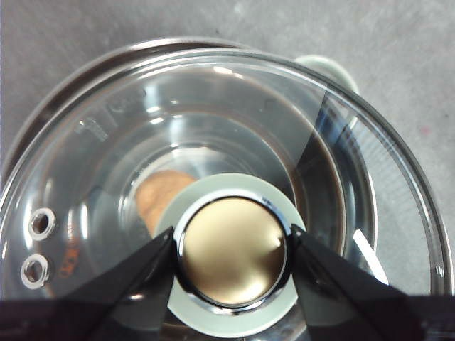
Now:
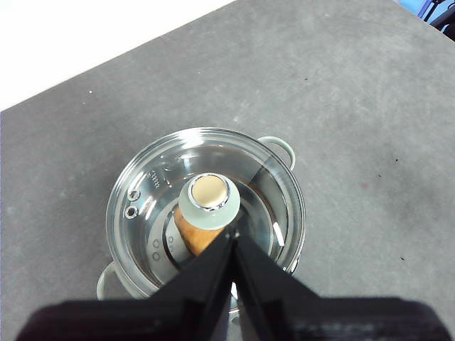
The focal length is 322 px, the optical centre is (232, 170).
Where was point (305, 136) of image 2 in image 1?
[346, 45]
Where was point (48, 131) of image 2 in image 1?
out of view
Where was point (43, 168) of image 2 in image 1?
out of view
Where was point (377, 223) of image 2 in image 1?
[436, 188]
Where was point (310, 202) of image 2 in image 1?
hidden
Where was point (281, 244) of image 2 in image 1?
hidden
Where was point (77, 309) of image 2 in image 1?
on the gripper
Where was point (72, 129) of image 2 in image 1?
out of view
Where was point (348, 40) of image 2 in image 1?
out of view
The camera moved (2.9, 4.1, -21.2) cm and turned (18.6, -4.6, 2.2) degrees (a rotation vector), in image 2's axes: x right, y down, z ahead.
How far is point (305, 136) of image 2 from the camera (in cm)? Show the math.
Match in image 1: (346, 45)
Lens distortion: small
Without the rotation = (346, 45) rotated by (-18.6, 4.6, -2.2) degrees = (364, 149)
Shift in x = 364 - 305 = 59 px
Pixels from centre = 364 - 232 = 132 px
Depth = (focal length × move right - pixels from centre × move ahead) / shift = (322 × 2.9 - 132 × (-21.2)) / 59 = (933.8 - (-2798.4)) / 59 = 3732.2 / 59 = 63.3 cm
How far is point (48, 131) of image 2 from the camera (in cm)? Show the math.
Match in image 1: out of view, so can't triangulate
Depth by eye ≈ 60.6 cm
